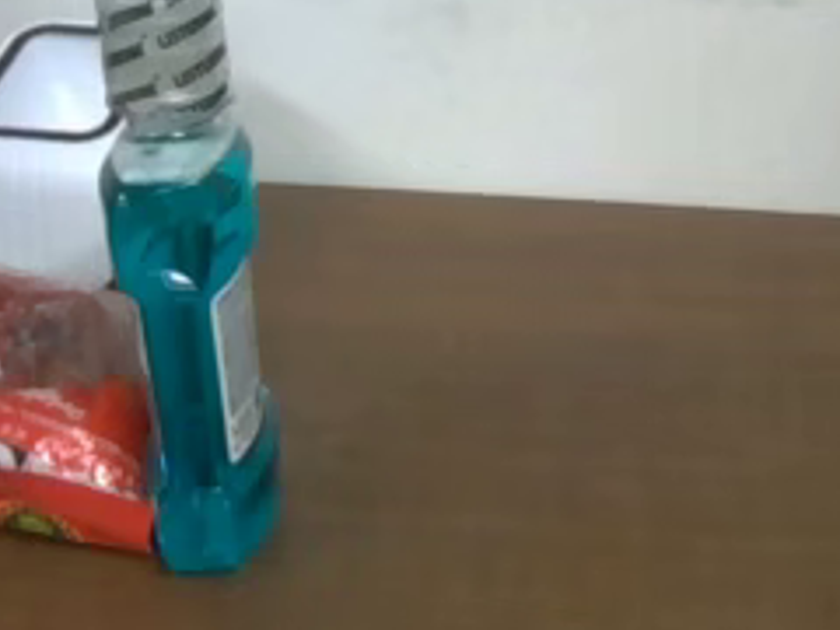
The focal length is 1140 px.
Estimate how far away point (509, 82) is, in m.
0.608
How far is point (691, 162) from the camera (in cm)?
62.8
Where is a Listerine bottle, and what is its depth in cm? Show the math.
Pixel: (180, 169)
Edges: (118, 276), (250, 263)
Apparent span = √((250 − 118)² + (276 − 263)²) = 133 px
Physical span ≈ 3.5 cm
Depth = focal length × physical span / apparent span = 1140 × 3.5 / 133 = 30.0 cm
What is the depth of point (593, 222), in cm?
61.4
